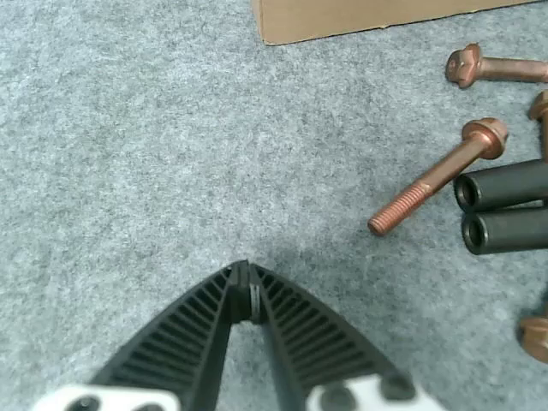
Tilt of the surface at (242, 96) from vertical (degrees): 90 deg
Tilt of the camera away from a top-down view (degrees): 22 deg
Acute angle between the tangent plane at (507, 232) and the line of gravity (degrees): 86 deg
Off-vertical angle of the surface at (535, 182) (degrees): 87 deg
